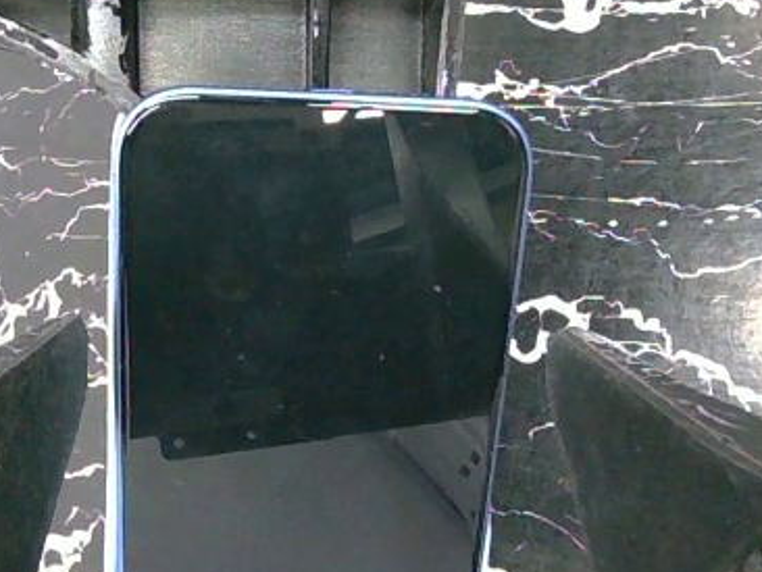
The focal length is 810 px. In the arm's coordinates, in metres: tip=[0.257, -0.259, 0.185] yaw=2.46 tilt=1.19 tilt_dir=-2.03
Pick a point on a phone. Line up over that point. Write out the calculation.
Phone: at (313, 246)
Where the gripper would land: (313, 347)
Gap right in the picture ≈ 0.007 m
Gap up in the picture ≈ 0.015 m
Picture right, in the arm's axes = (cos(yaw), sin(yaw)) = (cos(2.46), sin(2.46)) = (-0.777, 0.630)
Picture up, in the arm's axes = (-sin(yaw), cos(yaw)) = (-0.630, -0.777)
Move = gap right · picture right + gap up · picture up = 0.007 · (-0.777, 0.630) + 0.015 · (-0.630, -0.777) = (-0.015, -0.007) m
Target = tip + move = (0.257, -0.259) + (-0.015, -0.007) = (0.242, -0.266) m
Length of the move = √((-0.015)² + (-0.007)²) = 0.017 m
Lined up before moving (within 0.02 m)? 0.017 < 0.02, so yes
